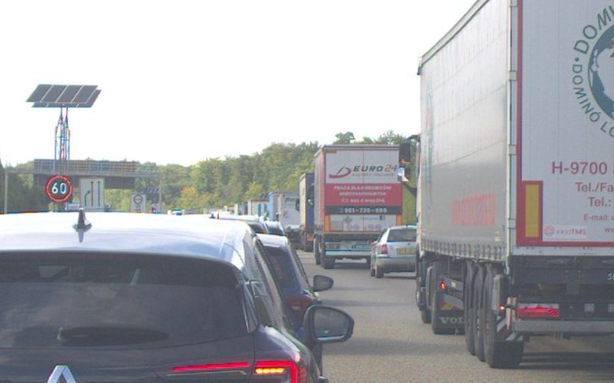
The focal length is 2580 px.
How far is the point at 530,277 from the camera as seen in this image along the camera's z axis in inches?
942

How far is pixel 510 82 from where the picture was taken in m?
26.5

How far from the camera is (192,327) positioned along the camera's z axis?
824cm

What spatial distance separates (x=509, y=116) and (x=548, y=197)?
9.10 feet

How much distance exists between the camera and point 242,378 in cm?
806

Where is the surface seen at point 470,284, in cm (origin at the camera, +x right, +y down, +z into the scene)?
(219, 124, 3439)

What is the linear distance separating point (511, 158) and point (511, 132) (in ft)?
0.87

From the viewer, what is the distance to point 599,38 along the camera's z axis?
78.6 feet

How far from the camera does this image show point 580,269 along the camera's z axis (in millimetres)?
24030

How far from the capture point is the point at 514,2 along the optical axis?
24.1 meters

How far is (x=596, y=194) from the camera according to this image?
943 inches

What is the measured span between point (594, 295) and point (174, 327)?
15.9 meters

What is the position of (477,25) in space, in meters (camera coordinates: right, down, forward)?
(2.08, -2.00, 31.40)

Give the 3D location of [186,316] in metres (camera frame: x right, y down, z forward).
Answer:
(-0.38, 0.39, 8.16)

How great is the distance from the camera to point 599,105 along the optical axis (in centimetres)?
2395
